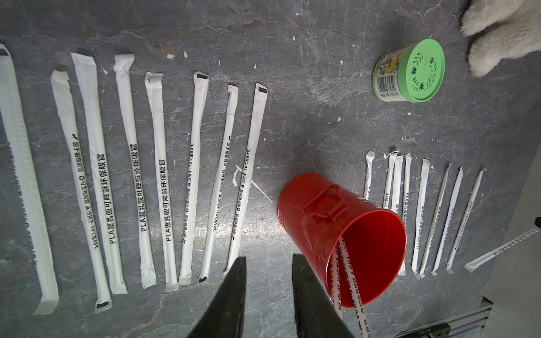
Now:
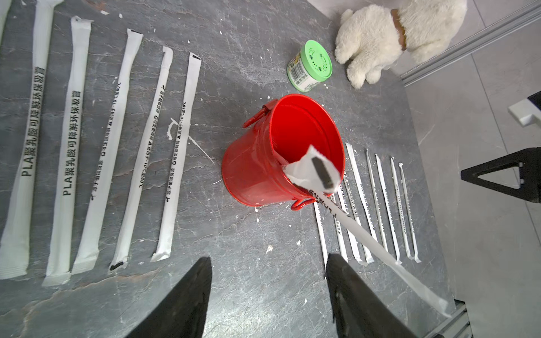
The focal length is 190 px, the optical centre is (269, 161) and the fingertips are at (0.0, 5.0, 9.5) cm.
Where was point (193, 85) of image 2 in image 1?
[257, 128]
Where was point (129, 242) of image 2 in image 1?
[209, 264]
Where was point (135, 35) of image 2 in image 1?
[202, 82]
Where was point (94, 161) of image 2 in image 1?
[182, 212]
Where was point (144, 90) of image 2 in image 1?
[212, 141]
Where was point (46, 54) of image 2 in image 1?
[134, 126]
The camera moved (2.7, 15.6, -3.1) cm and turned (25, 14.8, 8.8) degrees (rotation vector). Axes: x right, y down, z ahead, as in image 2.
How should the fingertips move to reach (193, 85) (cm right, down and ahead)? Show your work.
In image 1: (257, 128)
Lens distortion: small
Without the rotation = (257, 128) rotated by (-25, -14.8, -8.8) degrees = (206, 220)
Disparity in y = 220 − 85 = 135 px
Pixels from centre = 220 − 161 = 59 px
Depth = (focal length × move down − pixels from centre × move ahead) ÷ disparity = (190 × 15.6 − 59 × (-3.1)) ÷ 135 = (2964 − (-182.9)) ÷ 135 = 3146.9 ÷ 135 = 23.3 cm
Right of the camera ≈ -9.4 cm
Down from the camera ≈ -8.7 cm
Offset = (right, down, depth) − fingertips = (-9.4, -8.7, 23.3) − (0.0, 5.0, 9.5) = (-9.4, -13.7, 13.8) cm
Between the fingers? no
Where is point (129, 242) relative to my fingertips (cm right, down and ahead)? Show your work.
In image 1: (209, 264)
Lens distortion: small
Without the rotation = (209, 264) rotated by (-25, -14.8, -8.8) degrees = (134, 477)
Disparity in y = 477 − 242 = 235 px
Pixels from centre = 477 − 161 = 316 px
Depth = (focal length × move down − pixels from centre × move ahead) ÷ disparity = (190 × 15.6 − 316 × (-3.1)) ÷ 235 = (2964 − (-979.6)) ÷ 235 = 3943.6 ÷ 235 = 16.8 cm
Right of the camera ≈ -12.5 cm
Down from the camera ≈ 6.7 cm
Offset = (right, down, depth) − fingertips = (-12.5, 6.7, 16.8) − (0.0, 5.0, 9.5) = (-12.5, 1.7, 7.3) cm
Between the fingers? no
